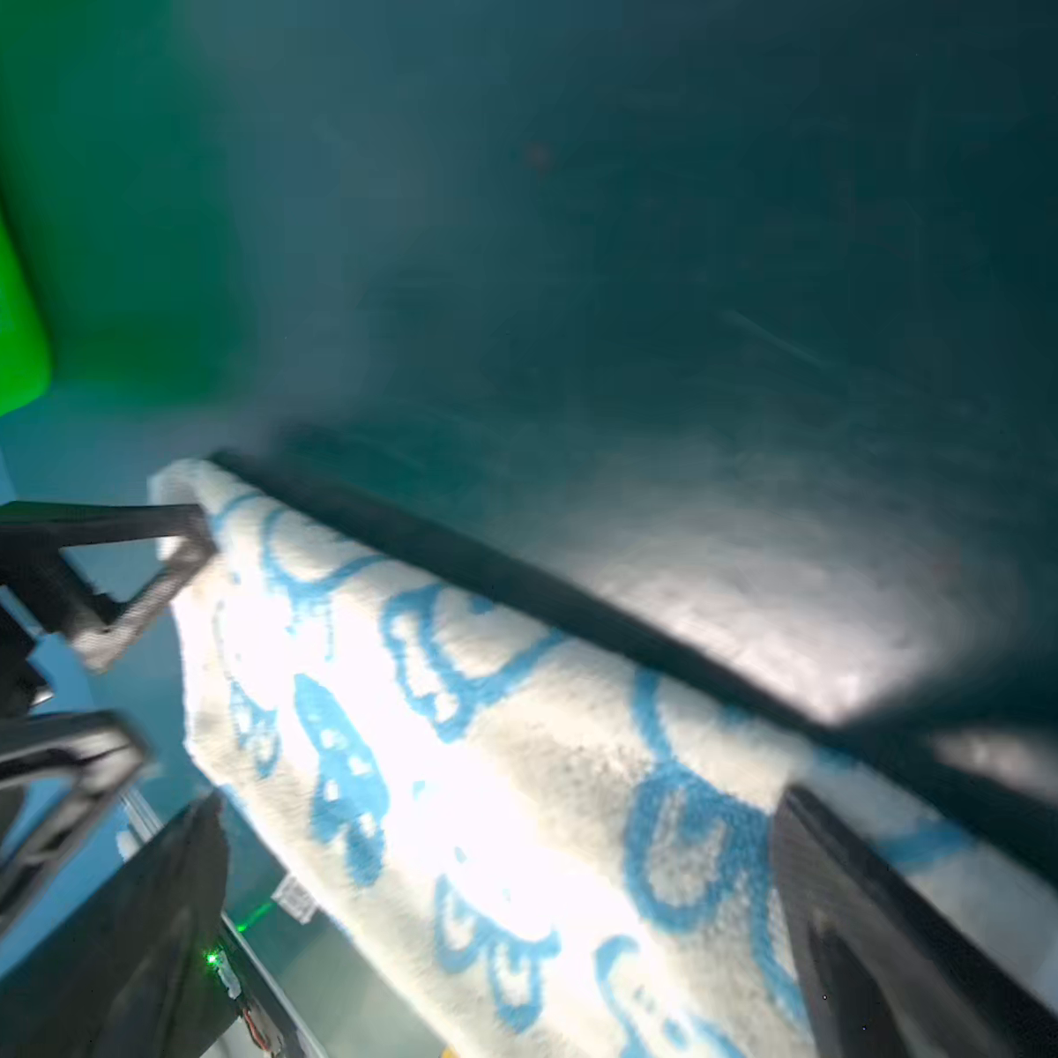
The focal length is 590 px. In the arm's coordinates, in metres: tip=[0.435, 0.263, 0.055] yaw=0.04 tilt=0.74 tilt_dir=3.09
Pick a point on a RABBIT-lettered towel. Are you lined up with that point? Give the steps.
RABBIT-lettered towel: pixel (513, 806)
Where the gripper would land, going straight down: (580, 727)
Offset right in the picture: about -0.011 m
Offset up in the picture: about -0.023 m
Picture right, in the arm's axes = (cos(yaw), sin(yaw)) = (cos(0.04), sin(0.04)) = (0.999, 0.040)
Picture up, in the arm's axes = (-sin(yaw), cos(yaw)) = (-0.040, 0.999)
Move = offset right * picture right + offset up * picture up = -0.011 * (0.999, 0.040) + (-0.023) * (-0.040, 0.999) = (-0.010, -0.023) m
Target = tip + move = (0.435, 0.263) + (-0.010, -0.023) = (0.425, 0.240) m
Length of the move = sqrt((-0.010)^2 + (-0.023)^2) = 0.025 m
Lined up (within 0.02 m)? 0.025 >= 0.02, so no
